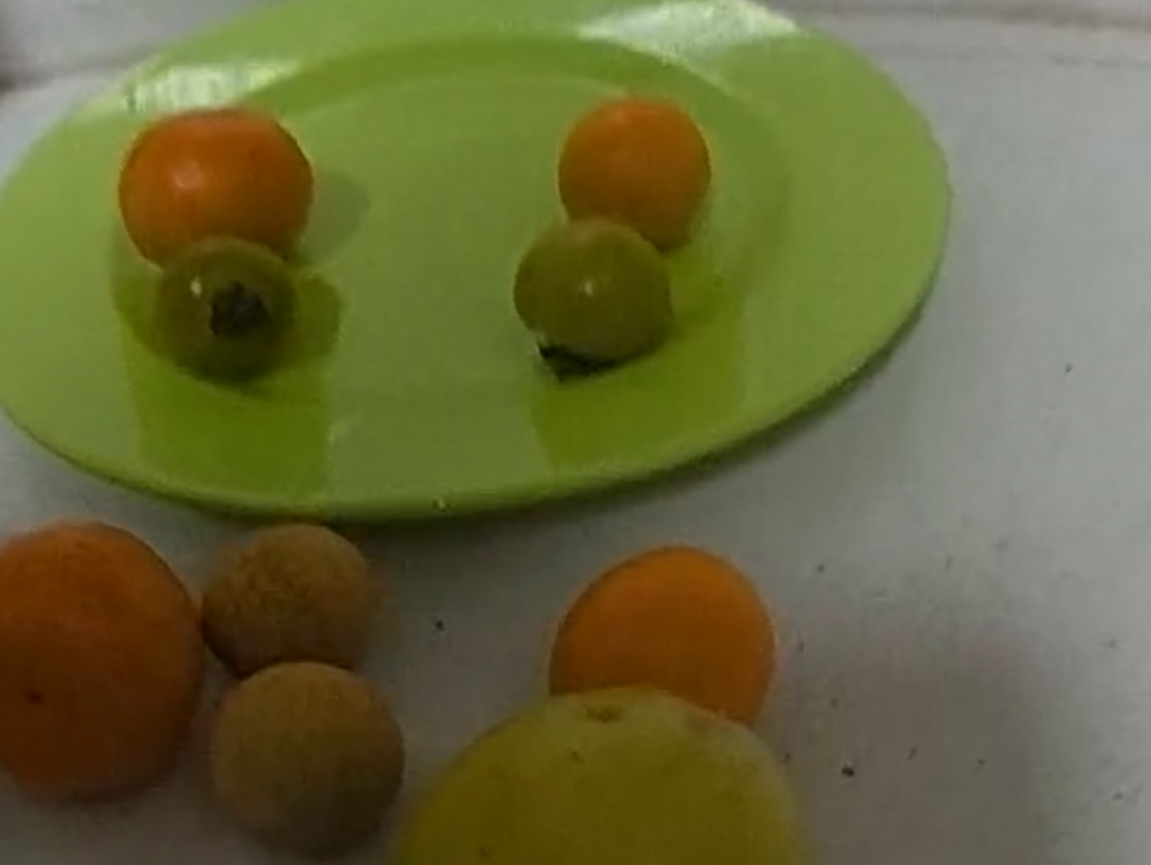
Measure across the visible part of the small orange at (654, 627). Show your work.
Real size ≈ 3.1 cm
Edges: (564, 613), (776, 647)
Size in the image = sqrt((776 - 564)^2 + (647 - 613)^2) = 215 px
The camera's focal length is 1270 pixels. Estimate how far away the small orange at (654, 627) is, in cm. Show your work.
Distance = focal length * real size / size in the image = 1270 * 3.1 / 215 = 18.3 cm
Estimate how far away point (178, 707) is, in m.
0.180
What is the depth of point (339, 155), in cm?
30.2
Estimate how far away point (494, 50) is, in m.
0.326
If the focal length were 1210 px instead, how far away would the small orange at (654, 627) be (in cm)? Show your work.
Distance = focal length * real size / size in the image = 1210 * 3.1 / 215 = 17.4 cm
